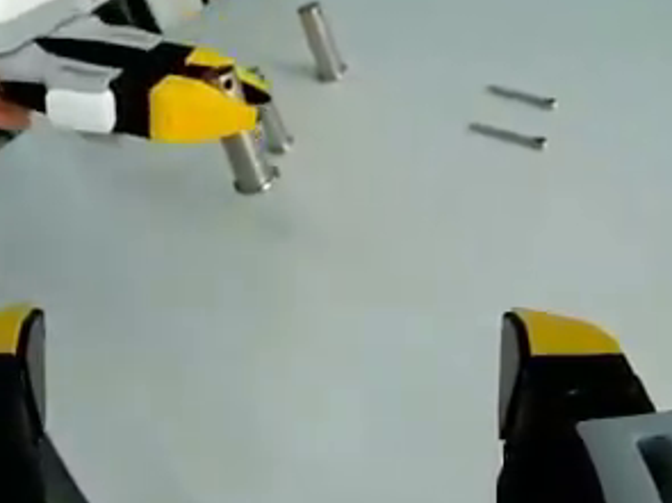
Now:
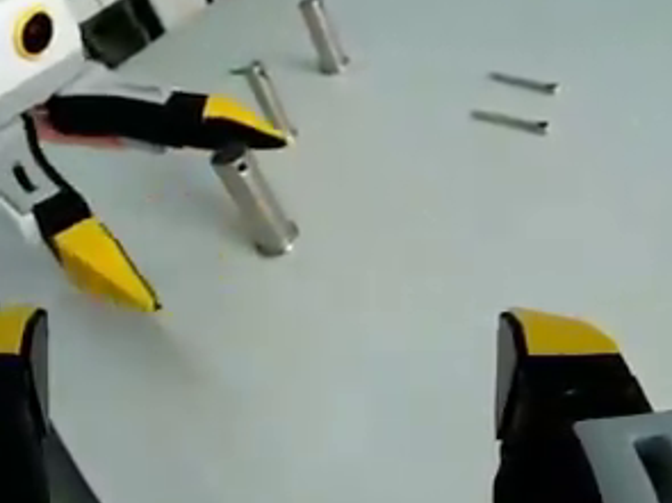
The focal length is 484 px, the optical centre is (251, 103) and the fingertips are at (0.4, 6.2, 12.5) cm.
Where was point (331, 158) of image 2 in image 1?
[329, 164]
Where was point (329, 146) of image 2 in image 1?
[327, 153]
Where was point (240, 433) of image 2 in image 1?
[226, 434]
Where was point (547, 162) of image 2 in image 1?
[543, 174]
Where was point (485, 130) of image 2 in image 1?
[482, 143]
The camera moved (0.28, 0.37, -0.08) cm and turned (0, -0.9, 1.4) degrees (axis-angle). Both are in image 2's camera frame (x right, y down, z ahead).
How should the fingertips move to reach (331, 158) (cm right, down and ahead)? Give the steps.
Match in image 1: (329, 164)
Lens distortion: small
Without the rotation = (329, 164) rotated by (0, 0.9, -1.4) degrees = (338, 162)
Shift in x = 338 - 331 = 7 px, too small to triangulate
Depth: about 30.6 cm
Right of the camera = (x - centre x) * depth / focal length = (331 - 251) * 30.6 / 484 = 5.1 cm
Down from the camera = (y - centre y) * depth / focal length = (158 - 103) * 30.6 / 484 = 3.5 cm
From the fingertips = (right, down, depth) - fingertips = (5.1, 3.5, 30.6) - (0.4, 6.2, 12.5) = (4.7, -2.7, 18.1) cm
Is that point where the fingertips would close? no
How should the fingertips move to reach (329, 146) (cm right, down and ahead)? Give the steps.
Match in image 1: (327, 153)
Lens distortion: small
Without the rotation = (327, 153) rotated by (0, 0.9, -1.4) degrees = (336, 151)
Shift in x = 336 - 329 = 7 px, too small to triangulate
Depth: about 31.6 cm
Right of the camera = (x - centre x) * depth / focal length = (329 - 251) * 31.6 / 484 = 5.1 cm
Down from the camera = (y - centre y) * depth / focal length = (146 - 103) * 31.6 / 484 = 2.8 cm
From the fingertips = (right, down, depth) - fingertips = (5.1, 2.8, 31.6) - (0.4, 6.2, 12.5) = (4.7, -3.4, 19.1) cm
Is that point where the fingertips would close? no
